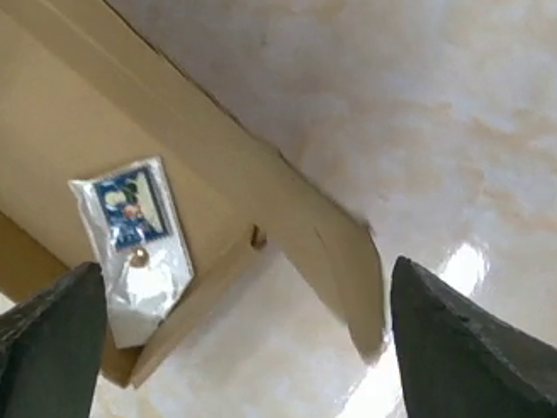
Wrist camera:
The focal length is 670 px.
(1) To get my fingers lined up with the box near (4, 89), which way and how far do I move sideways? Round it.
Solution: 0.13 m to the left, more or less.
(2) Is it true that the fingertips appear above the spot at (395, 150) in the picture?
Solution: No.
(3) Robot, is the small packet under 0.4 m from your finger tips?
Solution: Yes.
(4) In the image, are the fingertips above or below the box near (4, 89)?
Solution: In the image, the fingertips are below the box near (4, 89).
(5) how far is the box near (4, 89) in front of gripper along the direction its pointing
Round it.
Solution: About 0.17 m, forward only.
